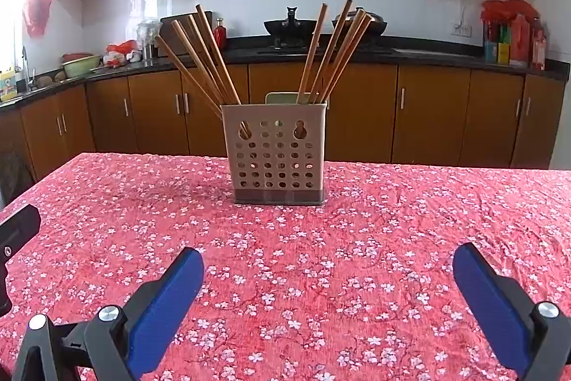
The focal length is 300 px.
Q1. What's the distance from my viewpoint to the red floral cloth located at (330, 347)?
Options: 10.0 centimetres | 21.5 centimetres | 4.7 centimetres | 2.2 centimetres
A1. 21.5 centimetres

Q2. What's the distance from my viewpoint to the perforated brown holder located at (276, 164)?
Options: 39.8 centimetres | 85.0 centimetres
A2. 39.8 centimetres

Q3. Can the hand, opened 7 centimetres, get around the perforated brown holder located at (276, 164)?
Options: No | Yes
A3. No

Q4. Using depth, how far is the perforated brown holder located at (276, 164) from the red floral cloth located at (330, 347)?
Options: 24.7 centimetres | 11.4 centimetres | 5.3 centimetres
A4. 24.7 centimetres

